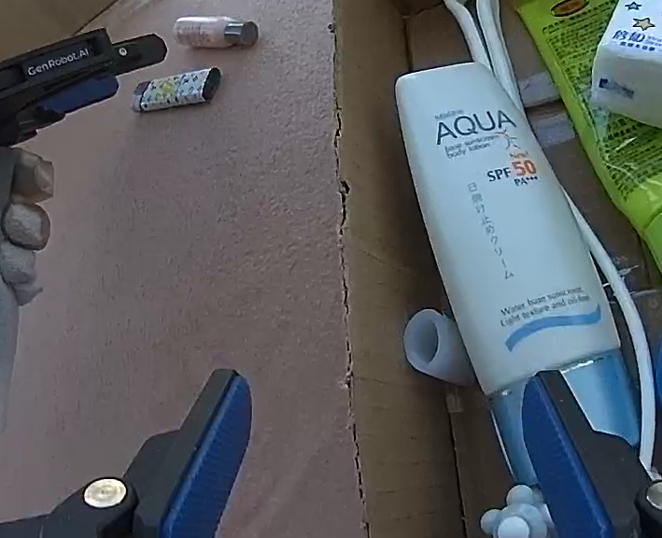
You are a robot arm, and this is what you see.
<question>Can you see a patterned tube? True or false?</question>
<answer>True.</answer>
